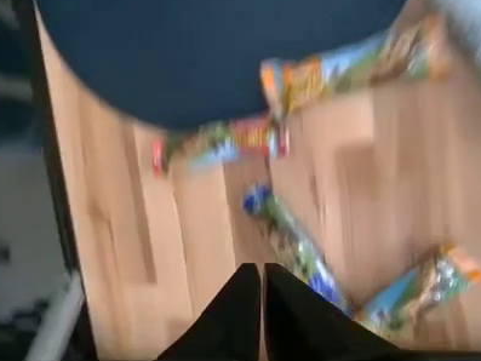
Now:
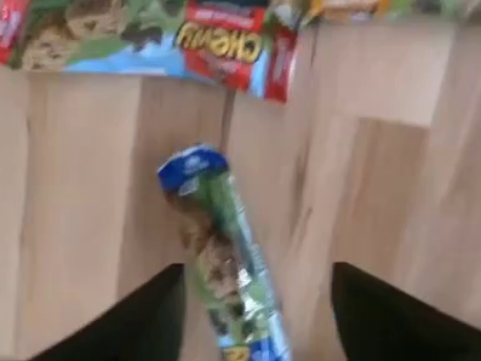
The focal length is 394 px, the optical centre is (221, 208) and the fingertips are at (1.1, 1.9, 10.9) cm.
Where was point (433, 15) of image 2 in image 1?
[347, 92]
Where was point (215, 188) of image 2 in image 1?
[269, 206]
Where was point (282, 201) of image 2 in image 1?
[308, 198]
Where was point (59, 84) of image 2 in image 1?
[185, 178]
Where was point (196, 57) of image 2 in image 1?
[244, 146]
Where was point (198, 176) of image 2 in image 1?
[259, 203]
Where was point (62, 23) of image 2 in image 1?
[180, 147]
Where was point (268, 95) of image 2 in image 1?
[279, 154]
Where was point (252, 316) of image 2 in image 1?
[305, 264]
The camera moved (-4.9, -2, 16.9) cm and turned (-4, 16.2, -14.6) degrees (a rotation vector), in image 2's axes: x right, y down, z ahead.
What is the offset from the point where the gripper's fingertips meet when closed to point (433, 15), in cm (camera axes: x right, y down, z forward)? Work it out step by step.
In image 1: (347, 92)
Lens distortion: small
Corrected for the turn = (347, 92) rotated by (4, -16.2, 14.6) degrees = (261, 90)
Parallax in x = 261 - 433 = -172 px
Pixels from centre = 261 - 221 = 40 px
Depth = (focal length * move right - pixels from centre * move ahead) / parallax = (394 * (-4.9) - 40 * 16.9) / (-172) = (-1930.6 - 676) / (-172) = -2606.6 / (-172) = 15.2 cm
Right of the camera = (x - centre x) * depth / focal length = (433 - 221) * 15.2 / 394 = 8.2 cm
Down from the camera = (y - centre y) * depth / focal length = (15 - 208) * 15.2 / 394 = -7.4 cm
Offset = (right, down, depth) - fingertips = (8.2, -7.4, 15.2) - (1.1, 1.9, 10.9) = (7.1, -9.3, 4.3) cm
Would the fingertips close on that exact spot? no
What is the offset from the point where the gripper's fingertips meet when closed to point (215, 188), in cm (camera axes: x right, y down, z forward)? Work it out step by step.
In image 1: (269, 206)
Lens distortion: small
Corrected for the turn = (269, 206) rotated by (4, -16.2, 14.6) degrees = (160, 176)
Parallax in x = 160 - 215 = -55 px
Pixels from centre = 160 - 221 = -61 px
Depth = (focal length * move right - pixels from centre * move ahead) / parallax = (394 * (-4.9) - (-61) * 16.9) / (-55) = (-1930.6 - (-1030.9)) / (-55) = -899.7 / (-55) = 16.4 cm
Right of the camera = (x - centre x) * depth / focal length = (215 - 221) * 16.4 / 394 = -0.2 cm
Down from the camera = (y - centre y) * depth / focal length = (188 - 208) * 16.4 / 394 = -0.8 cm
Offset = (right, down, depth) - fingertips = (-0.2, -0.8, 16.4) - (1.1, 1.9, 10.9) = (-1.3, -2.7, 5.5) cm
Would the fingertips close on that exact spot? no
